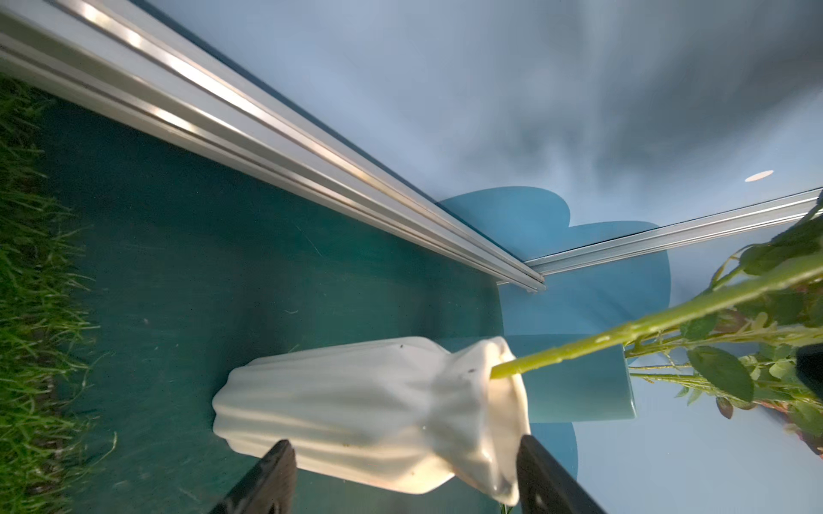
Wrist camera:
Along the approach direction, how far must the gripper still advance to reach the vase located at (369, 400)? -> 16mm
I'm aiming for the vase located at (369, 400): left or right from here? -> left
